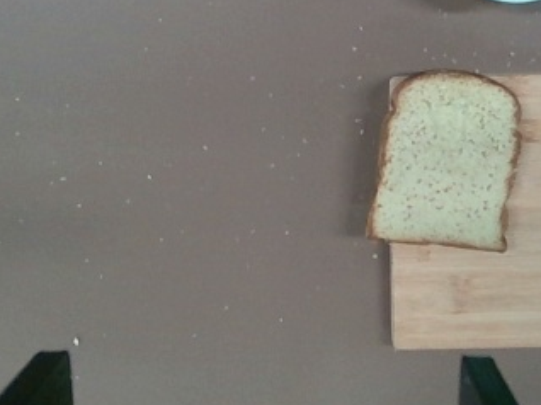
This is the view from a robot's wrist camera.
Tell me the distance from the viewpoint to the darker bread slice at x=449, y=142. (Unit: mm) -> Roughly 511 mm.
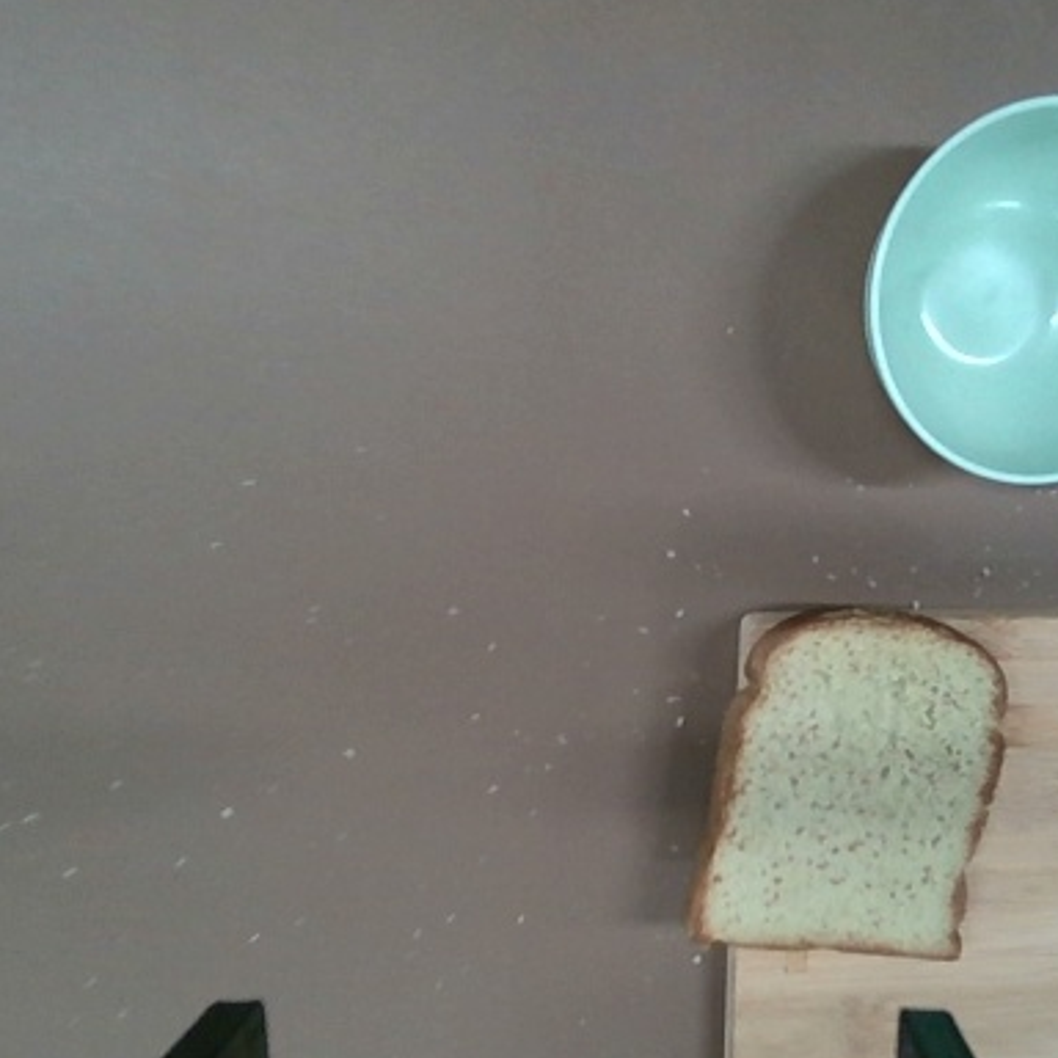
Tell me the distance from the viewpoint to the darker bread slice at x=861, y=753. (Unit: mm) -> Roughly 406 mm.
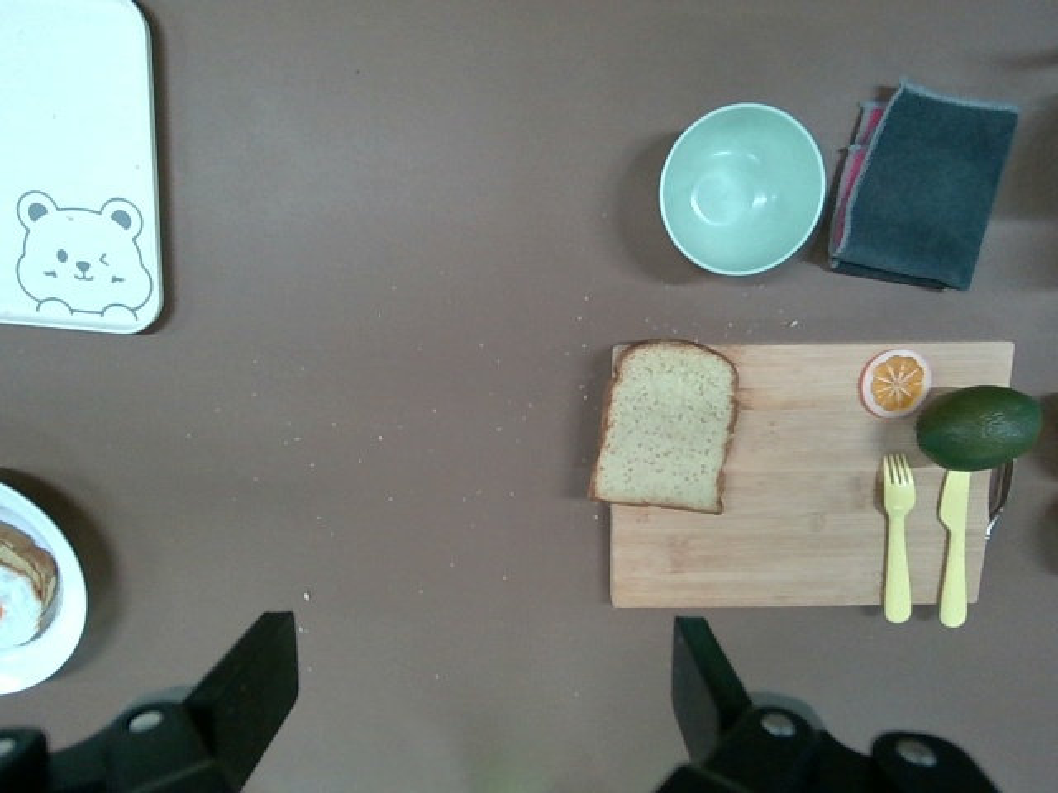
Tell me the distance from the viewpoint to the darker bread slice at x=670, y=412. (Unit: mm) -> Roughly 519 mm.
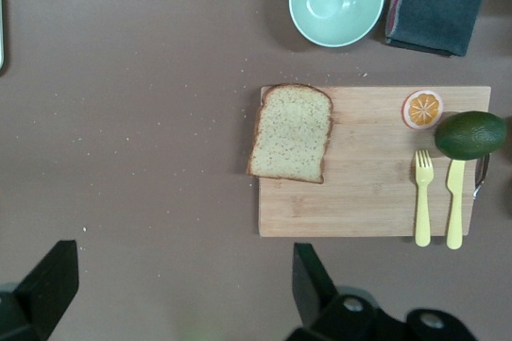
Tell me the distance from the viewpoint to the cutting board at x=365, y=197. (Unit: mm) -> Roughly 560 mm.
